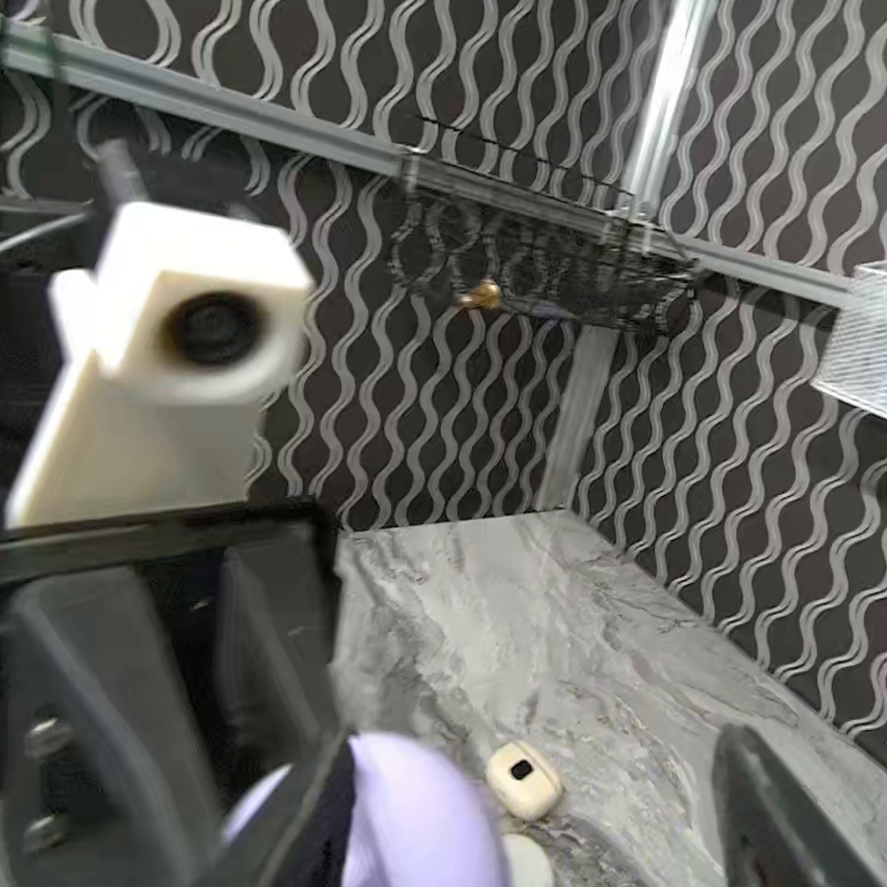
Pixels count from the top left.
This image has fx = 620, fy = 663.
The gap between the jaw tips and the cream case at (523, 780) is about 15.5 inches.
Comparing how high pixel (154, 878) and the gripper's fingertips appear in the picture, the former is lower.
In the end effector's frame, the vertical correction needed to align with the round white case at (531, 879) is 12.6 inches down.
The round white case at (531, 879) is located 14.0 inches from the end effector's fingertips.
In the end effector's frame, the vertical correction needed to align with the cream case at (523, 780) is 12.9 inches down.
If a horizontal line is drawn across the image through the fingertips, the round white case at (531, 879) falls below it.
